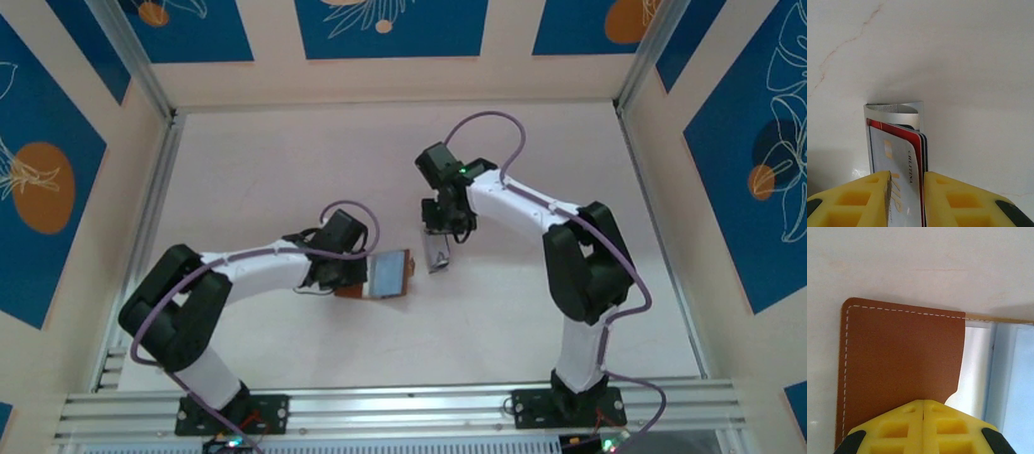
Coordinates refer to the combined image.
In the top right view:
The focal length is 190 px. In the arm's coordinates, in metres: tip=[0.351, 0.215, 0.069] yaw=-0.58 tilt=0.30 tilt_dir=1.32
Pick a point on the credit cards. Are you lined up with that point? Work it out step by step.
Credit cards: pixel (896, 155)
Where the gripper would land: (908, 177)
Error right in the picture ≈ -0.008 m
Error up in the picture ≈ 0.008 m
Picture right, in the arm's axes = (cos(yaw), sin(yaw)) = (cos(-0.58), sin(-0.58)) = (0.836, -0.548)
Picture up, in the arm's axes = (-sin(yaw), cos(yaw)) = (0.548, 0.836)
Move = error right × picture right + error up × picture up = -0.008 × (0.836, -0.548) + 0.008 × (0.548, 0.836) = (-0.002, 0.011) m
New position = tip + move = (0.351, 0.215) + (-0.002, 0.011) = (0.349, 0.226) m
Length of the move = √((-0.002)² + 0.011²) = 0.011 m
Lined up (within 0.02 m)? 0.011 < 0.02, so yes
